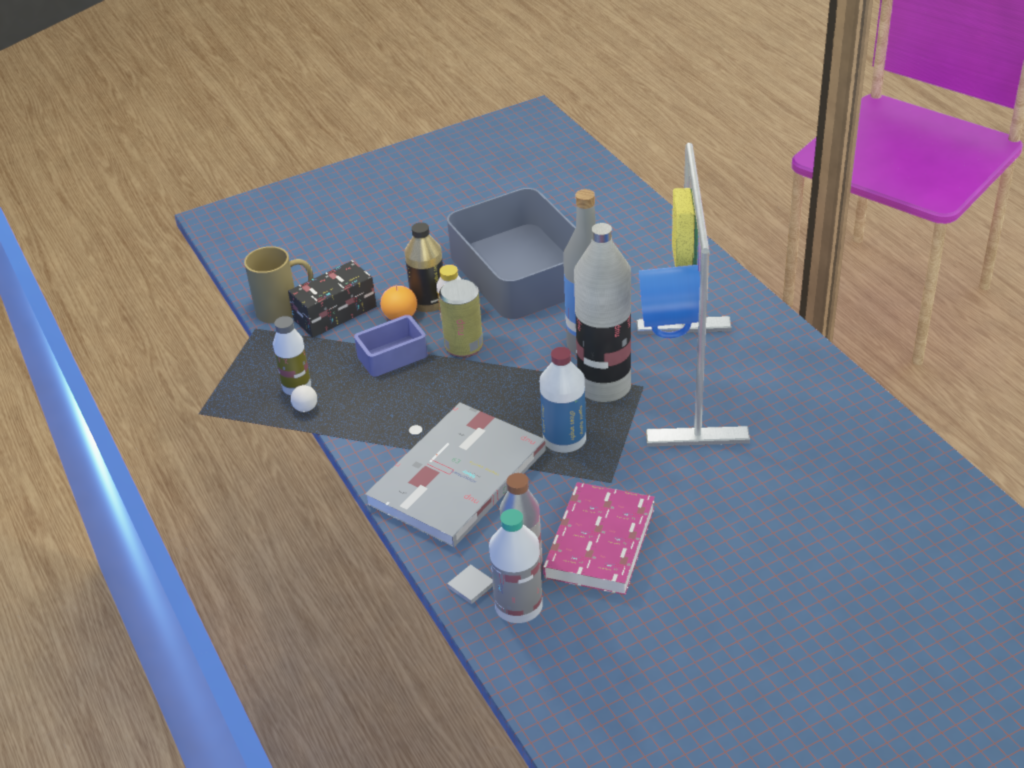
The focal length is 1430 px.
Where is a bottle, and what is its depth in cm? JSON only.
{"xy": [563, 403], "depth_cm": 217.6}
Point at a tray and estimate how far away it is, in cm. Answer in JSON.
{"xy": [391, 345], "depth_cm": 246.3}
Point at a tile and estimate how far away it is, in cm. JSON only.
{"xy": [470, 584], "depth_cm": 203.9}
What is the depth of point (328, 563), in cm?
322.8
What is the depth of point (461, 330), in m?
2.389
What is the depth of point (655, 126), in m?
4.560
